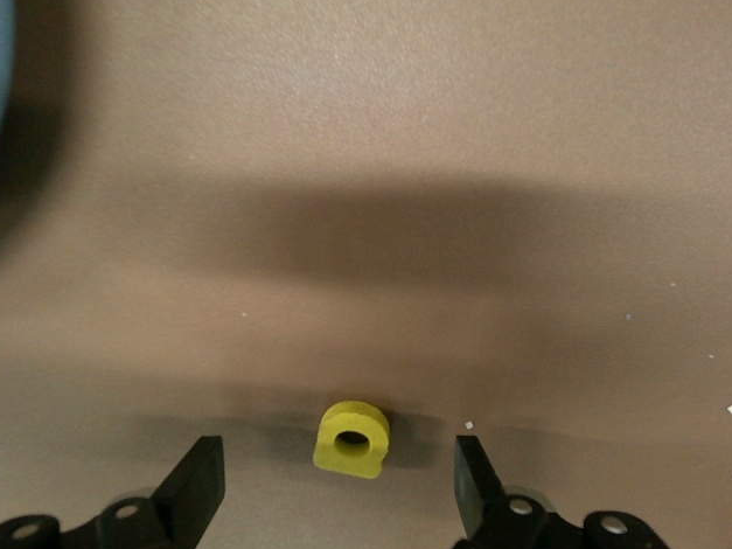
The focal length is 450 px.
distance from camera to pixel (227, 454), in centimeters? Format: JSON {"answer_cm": 16.0}
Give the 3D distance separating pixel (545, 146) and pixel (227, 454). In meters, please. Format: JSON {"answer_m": 0.145}
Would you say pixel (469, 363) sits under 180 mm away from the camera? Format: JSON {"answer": true}
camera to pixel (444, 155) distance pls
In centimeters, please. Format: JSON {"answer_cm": 12.7}
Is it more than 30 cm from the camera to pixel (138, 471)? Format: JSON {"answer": false}
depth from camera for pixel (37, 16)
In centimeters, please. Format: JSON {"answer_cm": 11.8}
